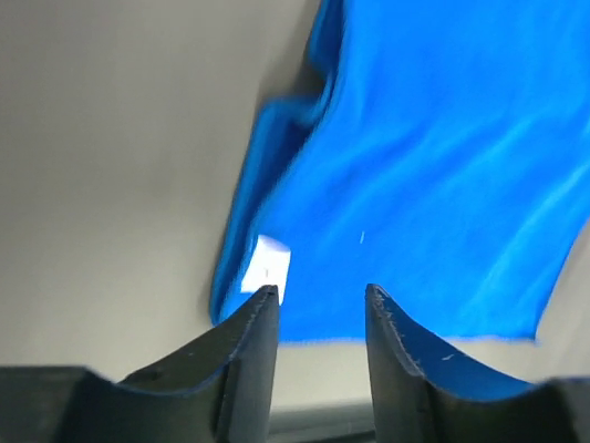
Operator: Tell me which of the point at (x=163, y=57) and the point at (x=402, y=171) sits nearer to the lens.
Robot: the point at (x=163, y=57)
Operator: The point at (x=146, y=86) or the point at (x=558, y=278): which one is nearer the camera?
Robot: the point at (x=146, y=86)
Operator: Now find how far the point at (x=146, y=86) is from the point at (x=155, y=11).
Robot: approx. 2.5 centimeters
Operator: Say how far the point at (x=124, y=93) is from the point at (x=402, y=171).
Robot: approx. 13.9 centimeters
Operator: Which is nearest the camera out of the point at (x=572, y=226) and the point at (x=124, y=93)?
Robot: the point at (x=124, y=93)
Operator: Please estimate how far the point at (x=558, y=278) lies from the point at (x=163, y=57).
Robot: approx. 35.7 centimeters
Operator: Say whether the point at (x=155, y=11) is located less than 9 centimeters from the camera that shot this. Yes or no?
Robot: no
